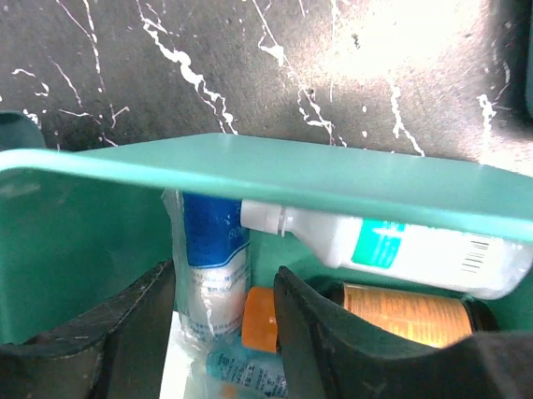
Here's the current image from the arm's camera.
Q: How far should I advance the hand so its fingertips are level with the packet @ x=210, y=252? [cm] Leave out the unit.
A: 0.8
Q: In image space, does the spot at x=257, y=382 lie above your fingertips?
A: no
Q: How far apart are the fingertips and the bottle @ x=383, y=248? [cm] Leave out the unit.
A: 6.2
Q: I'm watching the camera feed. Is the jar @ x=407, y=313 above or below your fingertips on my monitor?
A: below
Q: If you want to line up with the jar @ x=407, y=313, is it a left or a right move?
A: right
